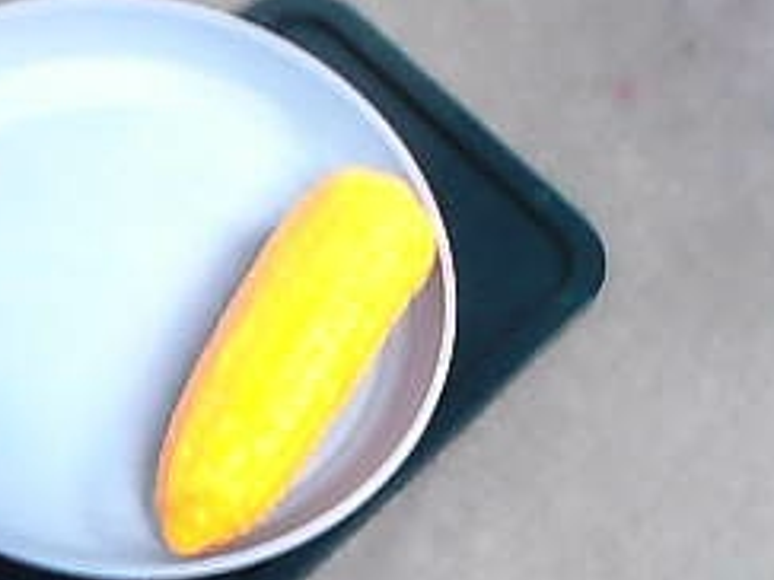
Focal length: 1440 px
Estimate the physical length of the corn from the picture. Use metres. Just the number.

0.141

What's the actual width across the corn in metres? Just the number.

0.047

Estimate how far from the lens the corn is. Use metres. Just the number.

0.450

